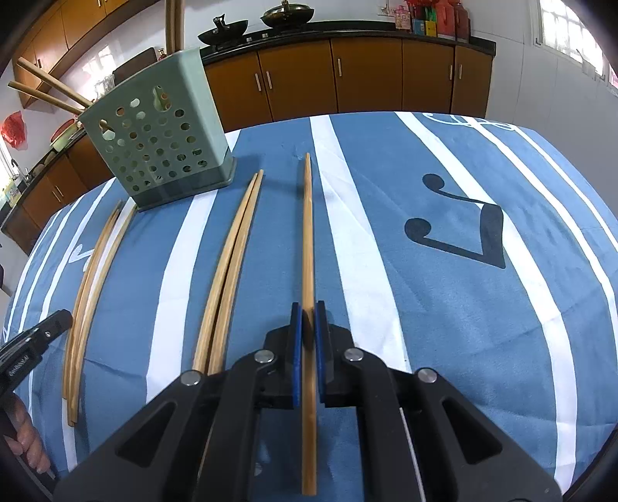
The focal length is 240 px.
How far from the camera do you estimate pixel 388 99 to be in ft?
3.74

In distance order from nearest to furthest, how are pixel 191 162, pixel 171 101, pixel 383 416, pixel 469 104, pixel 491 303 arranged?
pixel 383 416 → pixel 491 303 → pixel 171 101 → pixel 191 162 → pixel 469 104

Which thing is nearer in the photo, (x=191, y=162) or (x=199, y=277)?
(x=199, y=277)

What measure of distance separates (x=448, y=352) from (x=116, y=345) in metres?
0.23

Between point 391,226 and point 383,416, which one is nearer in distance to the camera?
point 383,416

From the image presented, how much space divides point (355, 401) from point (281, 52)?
4.425ft

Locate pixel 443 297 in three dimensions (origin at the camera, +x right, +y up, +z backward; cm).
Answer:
(8.1, -2.7, -12.4)

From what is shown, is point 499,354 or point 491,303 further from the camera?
point 491,303

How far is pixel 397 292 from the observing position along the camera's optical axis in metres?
0.13

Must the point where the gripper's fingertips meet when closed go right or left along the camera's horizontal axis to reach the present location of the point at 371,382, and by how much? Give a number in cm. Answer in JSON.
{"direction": "right", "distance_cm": 1.9}

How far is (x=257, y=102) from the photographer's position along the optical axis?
1088 mm

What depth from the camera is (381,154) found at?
225 mm

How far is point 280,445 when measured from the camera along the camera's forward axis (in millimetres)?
88

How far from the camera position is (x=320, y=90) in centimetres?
108.6

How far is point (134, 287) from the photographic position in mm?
160

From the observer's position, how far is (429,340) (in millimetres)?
110

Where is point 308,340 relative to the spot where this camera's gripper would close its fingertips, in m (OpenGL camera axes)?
(-0.001, -0.009, 0.013)

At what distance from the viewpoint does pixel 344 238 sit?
0.528 ft

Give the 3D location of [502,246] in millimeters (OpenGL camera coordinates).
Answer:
(149, 4, -137)

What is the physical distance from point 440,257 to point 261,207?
143 mm

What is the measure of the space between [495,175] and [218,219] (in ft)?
0.95

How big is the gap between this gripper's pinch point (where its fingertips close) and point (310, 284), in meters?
0.02

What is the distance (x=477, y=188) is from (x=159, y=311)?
0.958 ft

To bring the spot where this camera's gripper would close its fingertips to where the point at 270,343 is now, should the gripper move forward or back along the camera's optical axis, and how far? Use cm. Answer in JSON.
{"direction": "back", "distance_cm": 3.9}

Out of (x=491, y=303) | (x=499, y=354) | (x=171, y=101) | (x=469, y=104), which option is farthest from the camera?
(x=469, y=104)

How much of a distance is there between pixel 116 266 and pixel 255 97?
1.23 metres

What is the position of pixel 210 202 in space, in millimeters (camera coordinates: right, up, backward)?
(-94, 48, -212)
